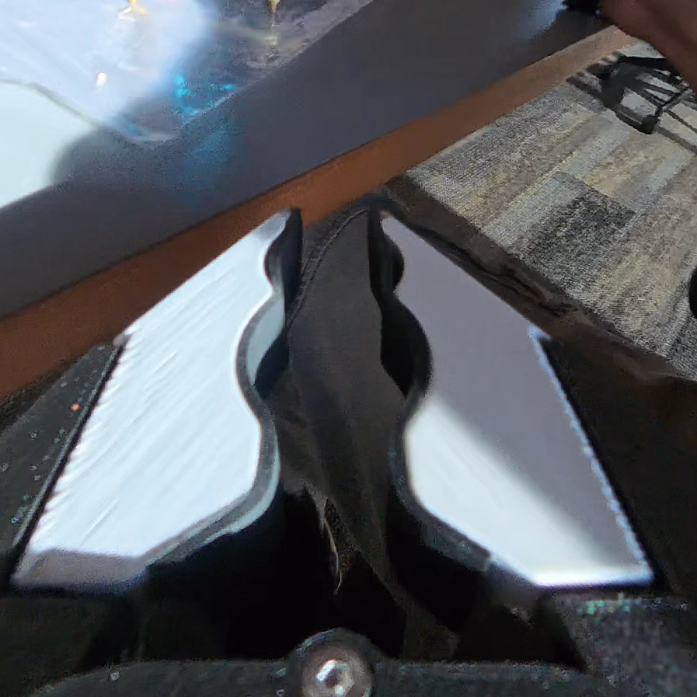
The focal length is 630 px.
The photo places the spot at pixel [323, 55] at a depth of twenty-nine centimetres.
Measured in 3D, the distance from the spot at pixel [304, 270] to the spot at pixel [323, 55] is eleven centimetres.
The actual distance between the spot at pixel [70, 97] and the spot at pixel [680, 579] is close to twenty-four centimetres.
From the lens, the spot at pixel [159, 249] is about nineteen centimetres away.
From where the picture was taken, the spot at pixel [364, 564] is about twenty-four centimetres away.
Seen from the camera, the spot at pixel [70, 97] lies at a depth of twenty-two centimetres.
